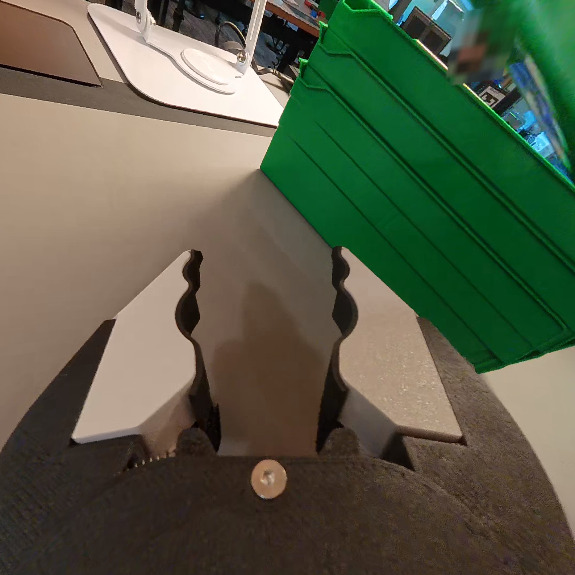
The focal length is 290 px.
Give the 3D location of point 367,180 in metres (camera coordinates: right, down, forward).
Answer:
(0.064, -0.087, 0.241)

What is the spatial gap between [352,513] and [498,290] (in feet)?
0.735

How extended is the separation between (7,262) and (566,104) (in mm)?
321

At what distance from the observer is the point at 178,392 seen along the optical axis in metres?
0.068

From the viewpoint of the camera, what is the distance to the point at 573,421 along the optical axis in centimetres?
38.7

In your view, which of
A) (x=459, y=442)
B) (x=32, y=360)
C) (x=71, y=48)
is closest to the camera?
(x=459, y=442)

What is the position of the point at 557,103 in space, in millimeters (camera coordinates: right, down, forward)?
(162, -111, 186)

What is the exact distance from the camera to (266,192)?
29.0 cm

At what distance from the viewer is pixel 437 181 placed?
21.3cm

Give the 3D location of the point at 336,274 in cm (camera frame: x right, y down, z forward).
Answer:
(2.1, -0.6, 13.2)

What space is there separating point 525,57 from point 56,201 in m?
0.286

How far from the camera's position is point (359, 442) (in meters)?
0.071

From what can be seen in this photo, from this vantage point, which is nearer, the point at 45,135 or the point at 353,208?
the point at 45,135

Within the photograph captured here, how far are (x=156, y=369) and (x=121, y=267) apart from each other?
0.387 feet

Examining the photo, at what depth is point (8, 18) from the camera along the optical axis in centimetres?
22.2

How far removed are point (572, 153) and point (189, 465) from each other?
0.921 feet

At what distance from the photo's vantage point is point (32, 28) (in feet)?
0.758

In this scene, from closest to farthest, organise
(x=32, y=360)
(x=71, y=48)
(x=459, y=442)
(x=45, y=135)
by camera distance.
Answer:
(x=459, y=442)
(x=32, y=360)
(x=45, y=135)
(x=71, y=48)

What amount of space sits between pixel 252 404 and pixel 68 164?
194mm

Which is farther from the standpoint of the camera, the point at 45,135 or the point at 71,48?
the point at 71,48

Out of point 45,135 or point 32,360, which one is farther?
point 45,135

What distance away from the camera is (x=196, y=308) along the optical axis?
0.367 ft

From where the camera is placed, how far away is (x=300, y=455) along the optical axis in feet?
0.554
